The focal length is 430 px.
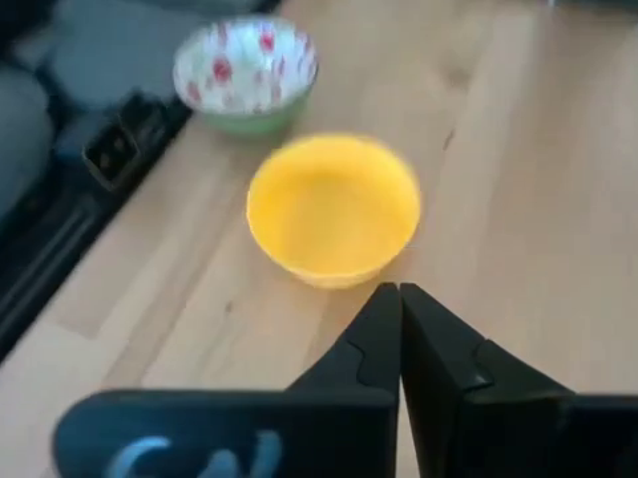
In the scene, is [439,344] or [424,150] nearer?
[439,344]

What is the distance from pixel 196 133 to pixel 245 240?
0.127m

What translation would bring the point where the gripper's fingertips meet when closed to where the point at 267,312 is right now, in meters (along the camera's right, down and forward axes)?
(-0.056, 0.035, 0.200)

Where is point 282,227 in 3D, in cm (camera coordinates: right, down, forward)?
(-2.6, -0.9, 32.6)

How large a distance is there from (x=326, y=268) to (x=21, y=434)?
0.695ft

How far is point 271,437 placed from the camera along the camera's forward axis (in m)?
0.034

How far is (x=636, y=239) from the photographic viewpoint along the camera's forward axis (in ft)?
1.006

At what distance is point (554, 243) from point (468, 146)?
0.372ft

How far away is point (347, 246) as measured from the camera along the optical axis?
31.7cm

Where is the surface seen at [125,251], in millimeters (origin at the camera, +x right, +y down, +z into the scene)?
(-147, 10, 342)

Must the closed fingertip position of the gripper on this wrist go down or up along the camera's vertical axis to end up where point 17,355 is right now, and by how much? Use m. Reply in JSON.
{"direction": "down", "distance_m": 0.061}

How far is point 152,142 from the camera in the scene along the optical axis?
0.380 m

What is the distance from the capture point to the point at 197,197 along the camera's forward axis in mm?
365

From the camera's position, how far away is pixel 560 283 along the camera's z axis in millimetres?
294

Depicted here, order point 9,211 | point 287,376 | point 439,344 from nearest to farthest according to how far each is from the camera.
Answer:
point 439,344 → point 287,376 → point 9,211

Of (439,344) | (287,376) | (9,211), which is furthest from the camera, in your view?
(9,211)

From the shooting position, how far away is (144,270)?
33.3cm

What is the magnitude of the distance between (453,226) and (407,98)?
149mm

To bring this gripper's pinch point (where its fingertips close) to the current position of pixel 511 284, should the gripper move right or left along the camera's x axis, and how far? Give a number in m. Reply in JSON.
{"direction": "right", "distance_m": 0.118}

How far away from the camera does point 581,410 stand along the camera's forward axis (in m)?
0.032

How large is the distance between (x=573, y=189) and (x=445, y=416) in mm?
341

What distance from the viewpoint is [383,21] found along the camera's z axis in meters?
0.470

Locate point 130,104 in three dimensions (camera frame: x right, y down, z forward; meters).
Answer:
(-0.152, -0.110, 0.361)

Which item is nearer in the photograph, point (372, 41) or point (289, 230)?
point (289, 230)

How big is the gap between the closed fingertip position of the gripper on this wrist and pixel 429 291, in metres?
0.204

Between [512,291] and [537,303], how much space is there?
0.019 m
